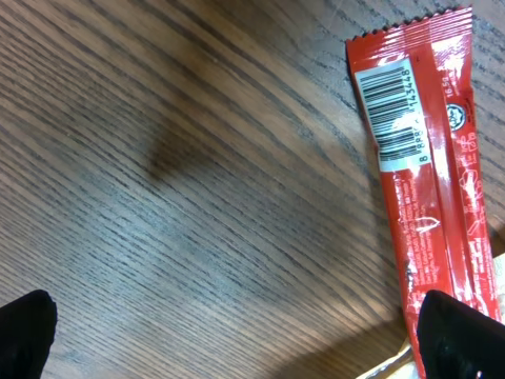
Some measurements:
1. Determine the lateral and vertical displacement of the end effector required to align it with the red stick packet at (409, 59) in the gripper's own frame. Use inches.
right by 2.1, then up by 2.5
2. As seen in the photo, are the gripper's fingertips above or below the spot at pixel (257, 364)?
above
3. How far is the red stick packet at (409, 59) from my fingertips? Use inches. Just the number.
3.6
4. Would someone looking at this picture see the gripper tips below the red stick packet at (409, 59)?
yes
